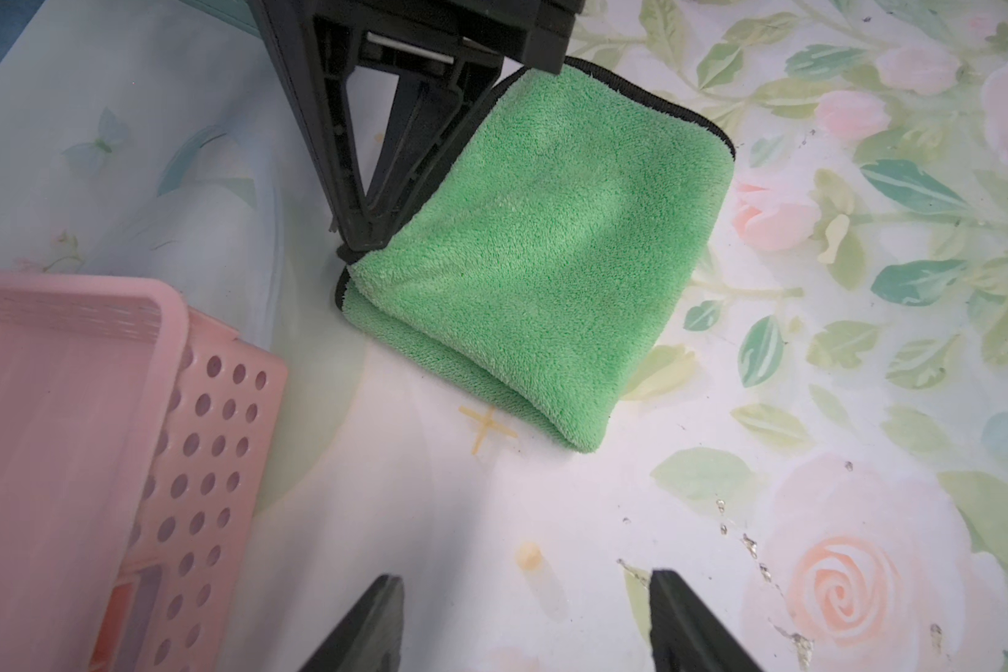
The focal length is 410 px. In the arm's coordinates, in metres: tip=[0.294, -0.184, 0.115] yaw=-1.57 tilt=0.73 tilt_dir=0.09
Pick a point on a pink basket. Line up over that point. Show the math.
Pink basket: pixel (117, 402)
Going straight down, the gripper lands at: (548, 506)
Gap right in the image ≈ -0.231 m
Gap up in the image ≈ 0.048 m
Image right, in the arm's axes = (cos(yaw), sin(yaw)) = (cos(-1.57), sin(-1.57)) = (0.001, -1.000)
Image up, in the arm's axes = (-sin(yaw), cos(yaw)) = (1.000, 0.001)
Move = gap right × image right + gap up × image up = -0.231 × (0.001, -1.000) + 0.048 × (1.000, 0.001) = (0.048, 0.231) m
New position = tip + move = (0.294, -0.184) + (0.048, 0.231) = (0.342, 0.047) m
Distance to move = √(0.048² + 0.231²) = 0.236 m
Lined up to begin with (within 0.02 m)? 0.236 ≥ 0.02, so no
